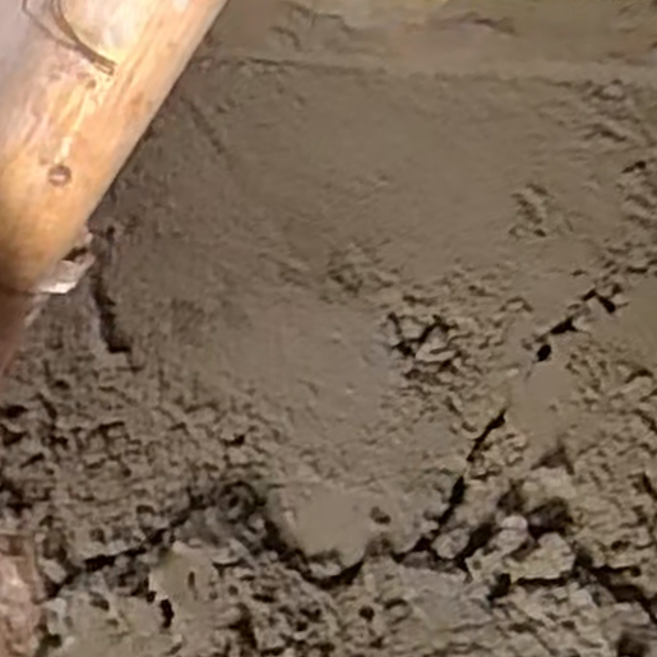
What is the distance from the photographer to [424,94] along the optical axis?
69.7 centimetres

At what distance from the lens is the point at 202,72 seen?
27.62 inches

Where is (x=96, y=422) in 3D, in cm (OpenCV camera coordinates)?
(-12.9, 5.2, 60.3)

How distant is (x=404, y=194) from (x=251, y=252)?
0.102 m

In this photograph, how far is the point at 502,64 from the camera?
700 mm

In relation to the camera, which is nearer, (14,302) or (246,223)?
(14,302)

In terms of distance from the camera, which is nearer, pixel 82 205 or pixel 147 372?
pixel 82 205

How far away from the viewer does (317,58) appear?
2.334 ft

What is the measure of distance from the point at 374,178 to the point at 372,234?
40 mm

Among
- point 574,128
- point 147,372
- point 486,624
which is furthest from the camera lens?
point 574,128

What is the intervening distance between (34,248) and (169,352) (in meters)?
0.275

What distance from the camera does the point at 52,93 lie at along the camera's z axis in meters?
0.310

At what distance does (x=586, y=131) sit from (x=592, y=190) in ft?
0.145

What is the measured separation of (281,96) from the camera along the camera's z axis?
0.704m

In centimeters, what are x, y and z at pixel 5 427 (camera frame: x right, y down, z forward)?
(-17.8, 5.4, 59.6)

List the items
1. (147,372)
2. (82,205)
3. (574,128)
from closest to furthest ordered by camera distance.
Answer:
(82,205) → (147,372) → (574,128)

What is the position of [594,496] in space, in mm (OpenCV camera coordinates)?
(142, 90, 588)

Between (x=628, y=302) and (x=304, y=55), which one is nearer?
(x=628, y=302)

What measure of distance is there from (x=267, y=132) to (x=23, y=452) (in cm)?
25.4

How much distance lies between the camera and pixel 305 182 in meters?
0.670

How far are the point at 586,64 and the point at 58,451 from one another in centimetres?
41.1

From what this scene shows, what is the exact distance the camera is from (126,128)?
0.320 meters

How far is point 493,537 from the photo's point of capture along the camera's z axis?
577 millimetres
